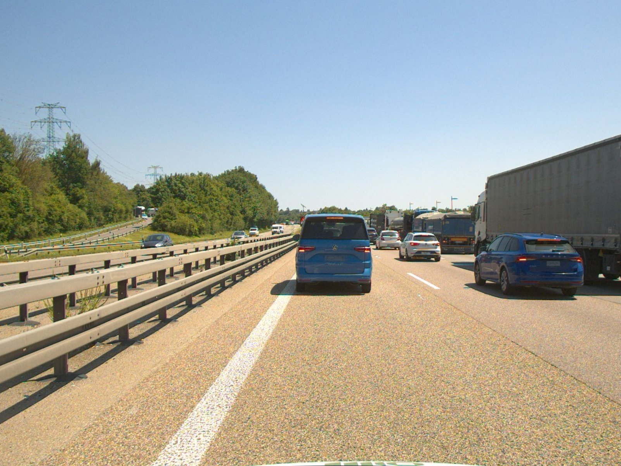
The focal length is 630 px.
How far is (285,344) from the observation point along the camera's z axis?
27.8 feet

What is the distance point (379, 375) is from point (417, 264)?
2266 centimetres

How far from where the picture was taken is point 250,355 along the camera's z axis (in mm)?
7845

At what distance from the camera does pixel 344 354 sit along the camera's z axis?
26.0ft

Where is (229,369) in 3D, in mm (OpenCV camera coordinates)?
(-909, 1466, 7146)

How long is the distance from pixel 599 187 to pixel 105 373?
1492 cm

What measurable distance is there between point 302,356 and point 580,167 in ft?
46.1

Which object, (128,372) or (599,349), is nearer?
(128,372)

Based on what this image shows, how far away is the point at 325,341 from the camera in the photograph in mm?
8739

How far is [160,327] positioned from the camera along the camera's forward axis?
10.2 meters

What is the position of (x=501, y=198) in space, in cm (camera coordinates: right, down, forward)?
(828, -143, 2687)

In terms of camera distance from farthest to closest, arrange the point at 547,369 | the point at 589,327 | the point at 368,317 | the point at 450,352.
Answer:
the point at 368,317 → the point at 589,327 → the point at 450,352 → the point at 547,369

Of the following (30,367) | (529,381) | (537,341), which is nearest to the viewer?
(30,367)

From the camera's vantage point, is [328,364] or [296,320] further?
[296,320]

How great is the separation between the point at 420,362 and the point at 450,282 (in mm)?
11901

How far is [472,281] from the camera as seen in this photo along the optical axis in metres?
19.4

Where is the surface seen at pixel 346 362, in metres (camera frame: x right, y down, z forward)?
(0.43, 1.45, 7.35)

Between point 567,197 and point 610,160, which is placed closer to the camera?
point 610,160

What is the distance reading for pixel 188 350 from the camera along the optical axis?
827 centimetres

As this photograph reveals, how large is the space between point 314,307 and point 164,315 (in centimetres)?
334

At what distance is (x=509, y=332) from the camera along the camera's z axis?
31.3ft

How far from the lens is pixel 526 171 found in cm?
2358

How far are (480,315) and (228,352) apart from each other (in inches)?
211
